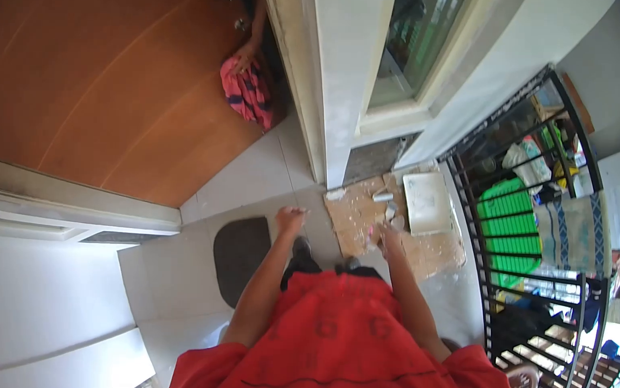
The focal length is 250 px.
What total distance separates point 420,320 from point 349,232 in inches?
38.58

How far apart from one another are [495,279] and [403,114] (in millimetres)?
1319

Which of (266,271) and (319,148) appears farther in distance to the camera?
(319,148)

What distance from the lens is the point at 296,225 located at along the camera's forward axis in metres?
0.599

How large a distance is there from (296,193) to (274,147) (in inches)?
11.93

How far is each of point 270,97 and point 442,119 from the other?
73.3cm

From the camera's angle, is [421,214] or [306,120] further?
[421,214]

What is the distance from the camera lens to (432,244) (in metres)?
1.307

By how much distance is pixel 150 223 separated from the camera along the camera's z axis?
3.960 ft

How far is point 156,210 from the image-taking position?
4.262 ft

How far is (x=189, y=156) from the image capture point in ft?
3.654

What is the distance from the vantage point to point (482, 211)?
1.254m

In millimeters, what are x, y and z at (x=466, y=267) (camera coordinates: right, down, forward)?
(974, 440, 1262)

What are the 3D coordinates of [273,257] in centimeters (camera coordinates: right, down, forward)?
(-7.5, 13.0, 49.2)

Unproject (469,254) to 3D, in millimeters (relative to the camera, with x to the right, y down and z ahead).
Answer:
(991, 362, 1272)

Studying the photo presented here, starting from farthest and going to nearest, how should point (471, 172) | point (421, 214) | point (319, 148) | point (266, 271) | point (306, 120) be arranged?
point (471, 172)
point (421, 214)
point (319, 148)
point (306, 120)
point (266, 271)

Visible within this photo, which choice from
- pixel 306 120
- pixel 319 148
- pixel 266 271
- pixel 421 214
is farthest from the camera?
pixel 421 214

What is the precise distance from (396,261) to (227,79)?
0.808m

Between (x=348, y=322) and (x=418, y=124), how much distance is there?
0.704 meters

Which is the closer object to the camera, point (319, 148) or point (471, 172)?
point (319, 148)

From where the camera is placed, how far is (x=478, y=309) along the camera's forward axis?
125.1 centimetres

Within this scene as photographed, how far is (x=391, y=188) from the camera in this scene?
137.2cm

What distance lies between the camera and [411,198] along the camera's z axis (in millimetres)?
1348
